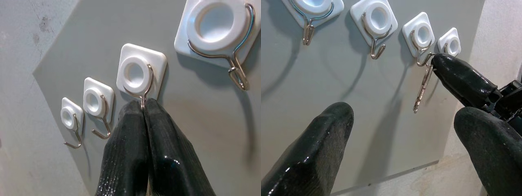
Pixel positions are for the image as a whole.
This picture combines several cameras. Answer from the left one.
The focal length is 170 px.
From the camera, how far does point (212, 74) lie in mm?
98

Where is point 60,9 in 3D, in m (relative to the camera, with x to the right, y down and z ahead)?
(-0.074, -0.093, 0.175)

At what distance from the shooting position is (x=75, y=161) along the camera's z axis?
0.241 m

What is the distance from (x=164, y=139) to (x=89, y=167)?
0.184 m

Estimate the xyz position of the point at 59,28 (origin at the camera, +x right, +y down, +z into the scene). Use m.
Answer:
(-0.079, -0.075, 0.185)

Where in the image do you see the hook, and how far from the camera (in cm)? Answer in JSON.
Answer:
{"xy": [141, 71], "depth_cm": 12.2}

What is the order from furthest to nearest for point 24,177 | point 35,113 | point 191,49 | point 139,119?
point 24,177
point 35,113
point 191,49
point 139,119

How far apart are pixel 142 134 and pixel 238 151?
0.072m

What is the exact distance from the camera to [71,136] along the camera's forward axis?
22.6cm

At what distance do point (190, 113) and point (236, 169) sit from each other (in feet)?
0.139

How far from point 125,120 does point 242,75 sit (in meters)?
0.066

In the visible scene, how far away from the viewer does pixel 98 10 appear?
5.53 inches

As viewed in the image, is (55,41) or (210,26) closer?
(210,26)

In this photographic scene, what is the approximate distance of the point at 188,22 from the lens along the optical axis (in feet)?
0.305

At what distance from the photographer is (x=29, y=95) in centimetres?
28.7

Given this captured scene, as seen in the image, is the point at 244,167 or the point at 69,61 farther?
the point at 69,61

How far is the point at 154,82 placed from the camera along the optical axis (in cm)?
12.0

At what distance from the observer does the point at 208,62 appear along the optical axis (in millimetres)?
96
